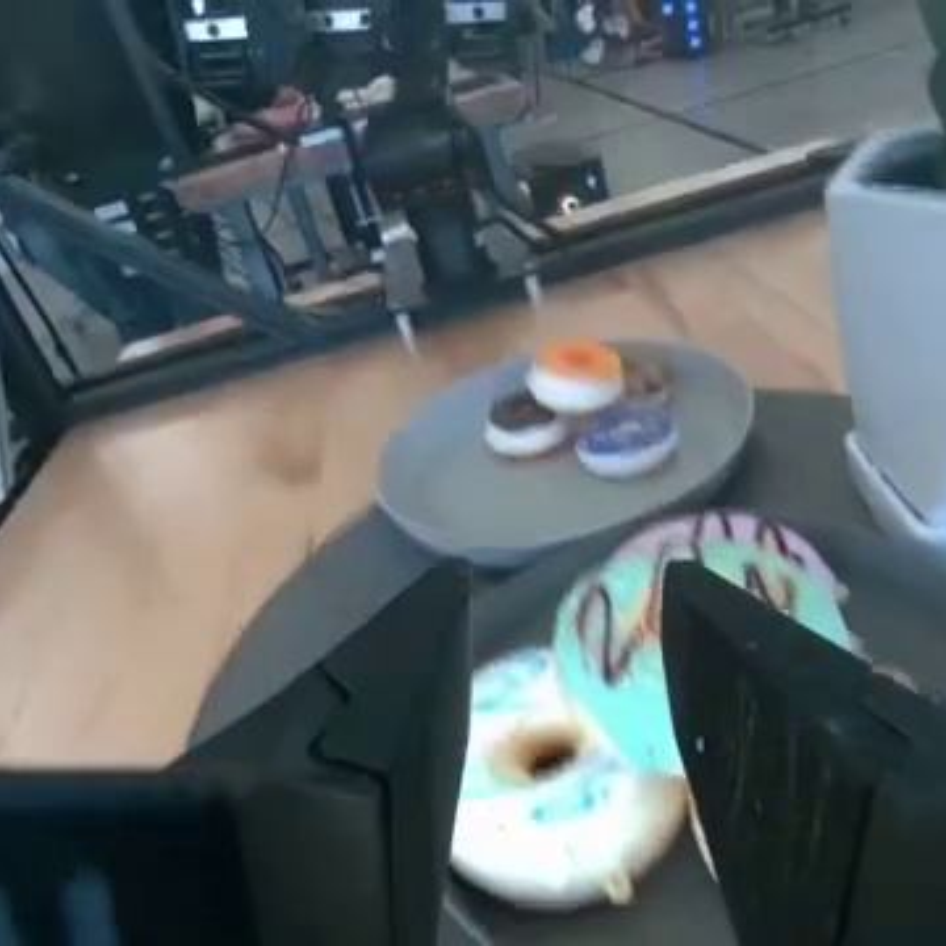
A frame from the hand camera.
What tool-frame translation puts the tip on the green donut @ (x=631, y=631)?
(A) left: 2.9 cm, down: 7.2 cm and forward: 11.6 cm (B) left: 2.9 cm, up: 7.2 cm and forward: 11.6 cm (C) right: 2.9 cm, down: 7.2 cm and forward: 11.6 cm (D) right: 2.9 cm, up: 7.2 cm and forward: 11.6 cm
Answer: (C)
